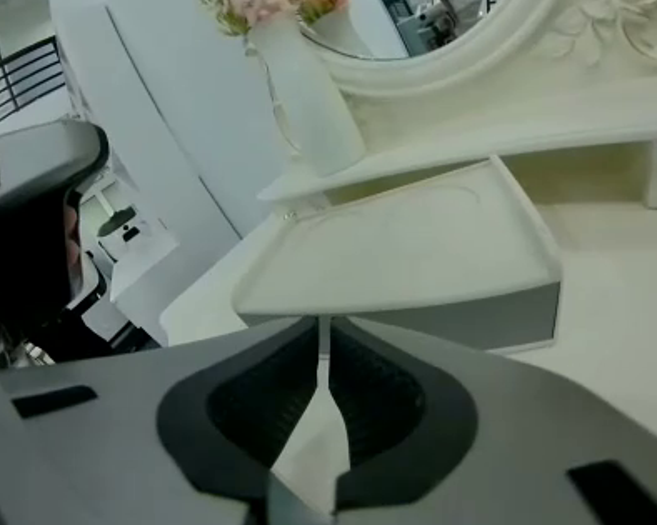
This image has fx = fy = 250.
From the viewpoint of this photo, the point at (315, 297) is 7.4 in away.
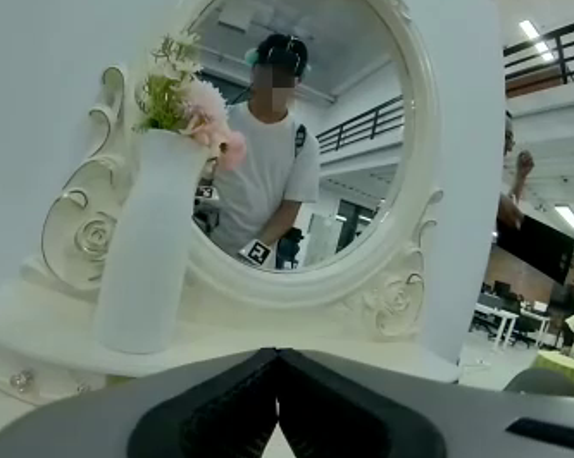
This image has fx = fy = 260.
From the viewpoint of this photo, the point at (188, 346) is 11.5 in away.
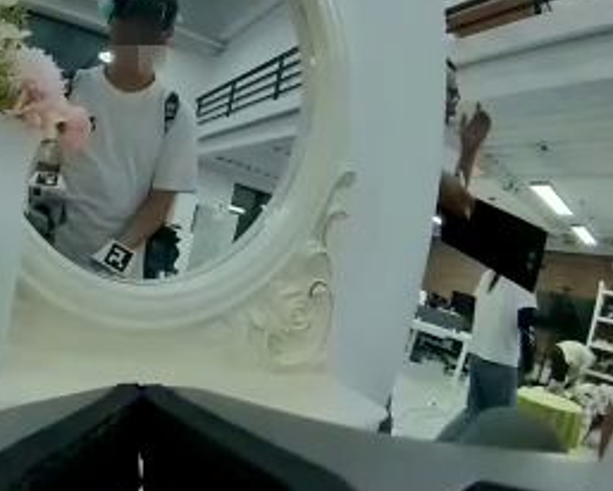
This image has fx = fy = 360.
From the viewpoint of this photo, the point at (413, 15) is 28.9 in away.
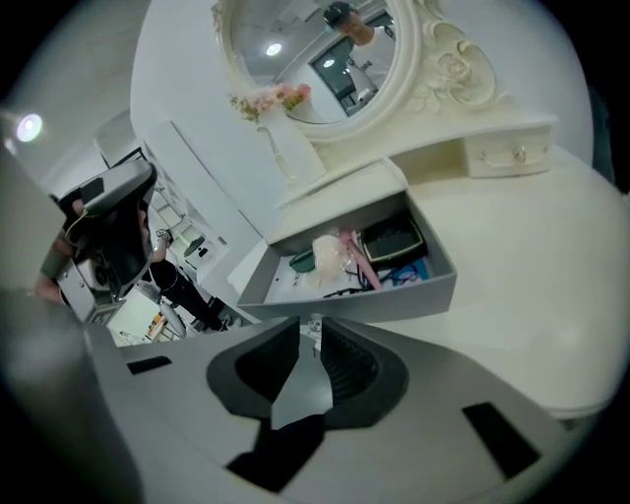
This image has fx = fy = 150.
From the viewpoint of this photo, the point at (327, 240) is 7.6 in away.
